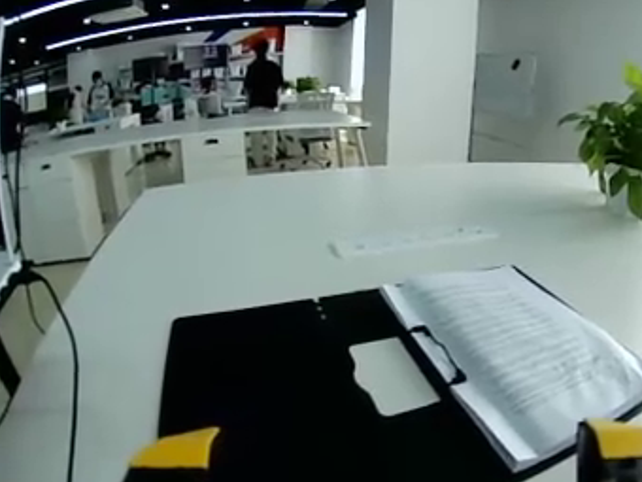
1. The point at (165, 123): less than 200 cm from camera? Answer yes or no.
no
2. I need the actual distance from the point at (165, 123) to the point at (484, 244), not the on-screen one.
~3.099 m
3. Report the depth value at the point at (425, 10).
~2.569 m
